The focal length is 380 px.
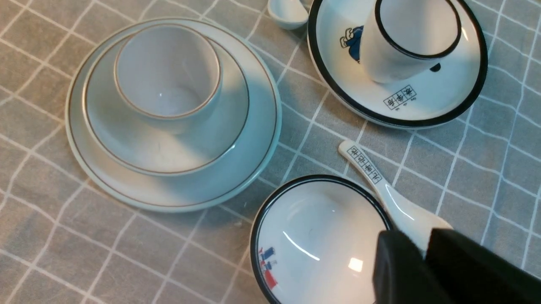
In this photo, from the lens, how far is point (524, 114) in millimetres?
421

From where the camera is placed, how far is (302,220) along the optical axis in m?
0.311

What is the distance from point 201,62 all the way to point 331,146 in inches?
5.95

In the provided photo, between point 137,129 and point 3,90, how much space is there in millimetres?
131

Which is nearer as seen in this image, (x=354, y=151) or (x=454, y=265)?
(x=454, y=265)

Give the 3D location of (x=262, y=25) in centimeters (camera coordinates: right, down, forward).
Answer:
(-1.6, -13.7, 39.4)

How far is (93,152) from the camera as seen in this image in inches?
12.49

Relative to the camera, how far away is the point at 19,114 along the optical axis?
0.329m

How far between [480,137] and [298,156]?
0.648 ft

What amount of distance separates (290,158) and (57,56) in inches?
9.13

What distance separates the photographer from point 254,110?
352 millimetres

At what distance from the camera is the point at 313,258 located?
0.309 meters

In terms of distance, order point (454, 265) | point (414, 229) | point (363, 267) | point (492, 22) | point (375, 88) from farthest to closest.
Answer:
point (492, 22) → point (375, 88) → point (414, 229) → point (363, 267) → point (454, 265)

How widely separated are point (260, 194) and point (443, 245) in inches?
9.94

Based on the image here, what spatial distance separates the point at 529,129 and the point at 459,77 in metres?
0.098

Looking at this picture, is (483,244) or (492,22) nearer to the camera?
(483,244)

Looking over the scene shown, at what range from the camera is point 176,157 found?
0.304m

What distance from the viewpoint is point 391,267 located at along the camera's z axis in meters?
0.091

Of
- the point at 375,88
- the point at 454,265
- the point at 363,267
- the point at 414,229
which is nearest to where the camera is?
the point at 454,265

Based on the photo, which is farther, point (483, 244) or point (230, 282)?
point (483, 244)

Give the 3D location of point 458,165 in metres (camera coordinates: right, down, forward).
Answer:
(0.183, 0.006, 0.389)

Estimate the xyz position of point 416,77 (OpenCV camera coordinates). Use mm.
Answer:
(147, -87, 408)

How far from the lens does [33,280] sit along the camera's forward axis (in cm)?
29.7
